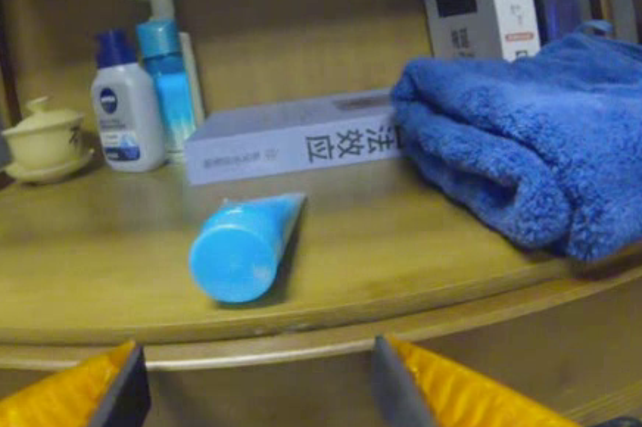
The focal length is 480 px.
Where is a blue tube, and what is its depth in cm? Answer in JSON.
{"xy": [245, 246], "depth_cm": 16.5}
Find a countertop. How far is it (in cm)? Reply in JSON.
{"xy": [18, 267], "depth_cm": 23.2}
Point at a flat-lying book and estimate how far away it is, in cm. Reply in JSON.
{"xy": [290, 137], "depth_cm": 32.8}
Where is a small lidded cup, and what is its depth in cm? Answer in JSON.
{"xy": [46, 137], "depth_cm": 39.8}
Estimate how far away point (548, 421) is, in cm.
8.1
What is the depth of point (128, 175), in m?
0.400
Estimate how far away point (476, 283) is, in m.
0.156
